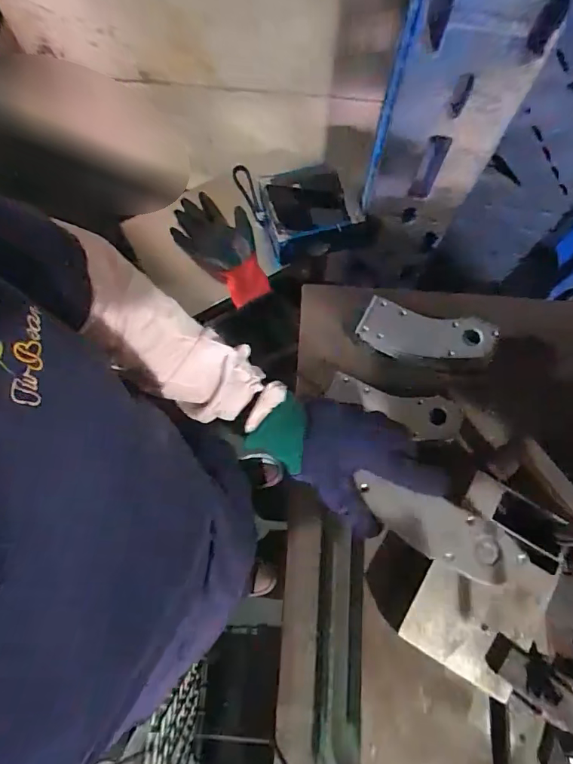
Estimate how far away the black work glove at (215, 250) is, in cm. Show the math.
Edges: (183, 198), (271, 293)
Physical size ≈ 22.6 cm
Size in the image = √((271 − 183)² + (293 − 198)²) = 129 px
Focal length ≈ 460 px
Depth = focal length × physical size / size in the image = 460 × 22.6 / 129 = 80.6 cm
